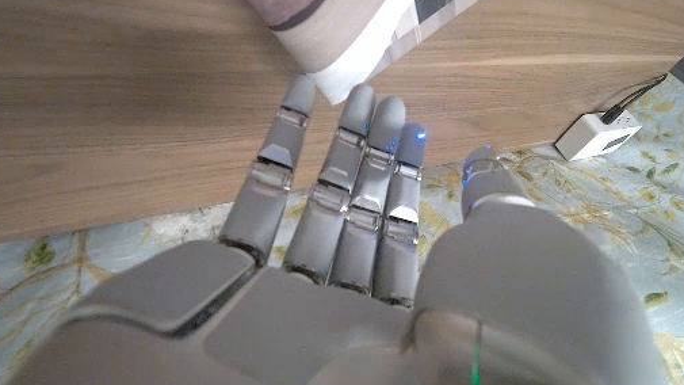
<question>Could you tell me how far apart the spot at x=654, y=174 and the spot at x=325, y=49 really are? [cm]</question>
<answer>71.3 centimeters</answer>
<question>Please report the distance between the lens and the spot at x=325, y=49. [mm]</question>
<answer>228 millimeters</answer>
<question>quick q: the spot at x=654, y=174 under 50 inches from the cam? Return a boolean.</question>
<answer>true</answer>
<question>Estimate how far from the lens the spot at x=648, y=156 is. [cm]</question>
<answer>55.5 centimeters</answer>
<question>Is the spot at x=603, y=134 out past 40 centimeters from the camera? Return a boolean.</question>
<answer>true</answer>
